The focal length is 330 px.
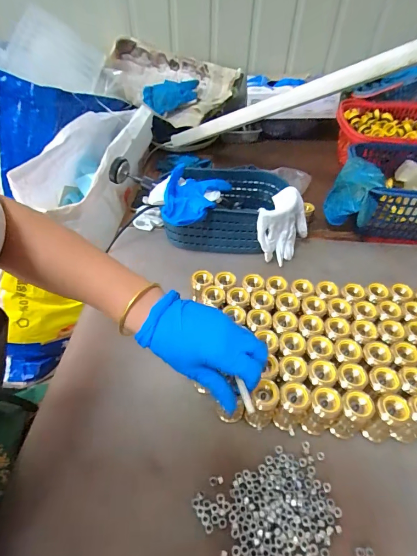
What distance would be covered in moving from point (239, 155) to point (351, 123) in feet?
1.061

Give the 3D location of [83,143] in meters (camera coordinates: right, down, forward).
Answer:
(-0.260, -0.278, 0.674)

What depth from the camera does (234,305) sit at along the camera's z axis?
1.392ft

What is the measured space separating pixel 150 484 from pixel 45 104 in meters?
0.675

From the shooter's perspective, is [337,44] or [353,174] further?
[337,44]

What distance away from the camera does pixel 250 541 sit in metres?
0.300

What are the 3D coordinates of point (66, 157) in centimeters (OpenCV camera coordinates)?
(-28.4, -24.2, 65.1)

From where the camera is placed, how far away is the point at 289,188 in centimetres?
54.7

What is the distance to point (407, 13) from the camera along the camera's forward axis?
2.564ft

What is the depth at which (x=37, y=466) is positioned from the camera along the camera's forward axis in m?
0.334

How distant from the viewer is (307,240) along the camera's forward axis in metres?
0.593

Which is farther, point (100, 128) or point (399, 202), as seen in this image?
point (100, 128)

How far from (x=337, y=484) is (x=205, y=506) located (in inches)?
5.34

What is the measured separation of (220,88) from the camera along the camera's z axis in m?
0.849

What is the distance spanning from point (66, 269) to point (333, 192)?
47.7 centimetres

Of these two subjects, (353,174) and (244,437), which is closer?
(244,437)

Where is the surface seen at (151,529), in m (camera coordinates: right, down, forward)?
(-0.054, 0.239, 0.309)

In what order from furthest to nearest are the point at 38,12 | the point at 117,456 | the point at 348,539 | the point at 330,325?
the point at 38,12 > the point at 330,325 > the point at 117,456 > the point at 348,539

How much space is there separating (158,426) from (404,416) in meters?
0.261

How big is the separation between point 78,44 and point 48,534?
3.051 ft

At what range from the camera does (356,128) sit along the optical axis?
66.0 cm

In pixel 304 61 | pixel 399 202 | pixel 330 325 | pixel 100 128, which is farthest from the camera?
pixel 304 61

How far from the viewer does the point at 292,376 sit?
1.181ft
